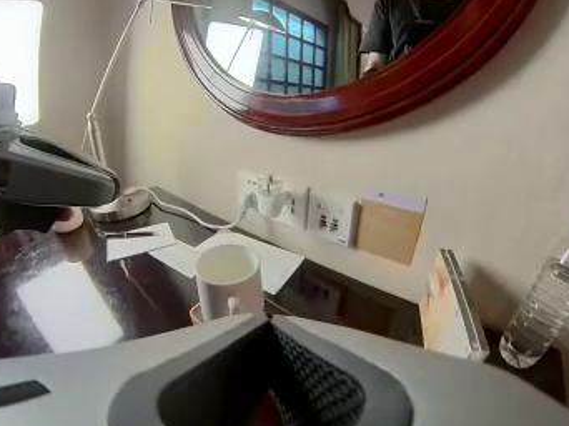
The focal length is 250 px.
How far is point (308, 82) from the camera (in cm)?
38.8
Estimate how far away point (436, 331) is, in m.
0.25
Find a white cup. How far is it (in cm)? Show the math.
Location: (228, 270)
Edge pixels: (196, 285), (260, 275)
Apparent span = sqrt((260 - 196)**2 + (285 - 275)**2) = 65 px
True span ~ 7.6 cm
Depth = focal length * true span / apparent span = 250 * 7.6 / 65 = 29.2 cm
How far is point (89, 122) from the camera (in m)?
0.60
